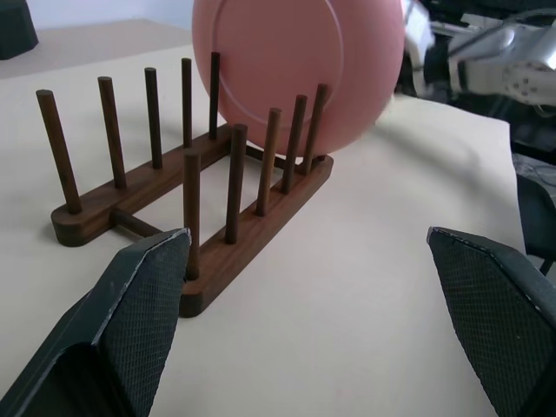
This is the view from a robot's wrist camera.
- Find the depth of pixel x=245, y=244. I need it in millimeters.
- The estimated depth of pixel x=245, y=244 from the camera is 215 mm.
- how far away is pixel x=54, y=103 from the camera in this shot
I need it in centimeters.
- Pixel x=54, y=103 appears at a camera distance of 17.9 cm.
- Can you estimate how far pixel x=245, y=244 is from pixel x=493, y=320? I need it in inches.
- The distance separating pixel x=493, y=320 and pixel x=245, y=244 is roughly 6.2 in.
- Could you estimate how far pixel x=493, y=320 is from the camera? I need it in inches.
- In camera coordinates, pixel x=493, y=320 has a depth of 2.8 in.
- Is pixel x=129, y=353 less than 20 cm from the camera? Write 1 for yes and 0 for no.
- 1
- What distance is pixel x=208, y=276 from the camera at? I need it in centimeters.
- Seen from the camera, pixel x=208, y=276 lies at a depth of 18.7 cm.
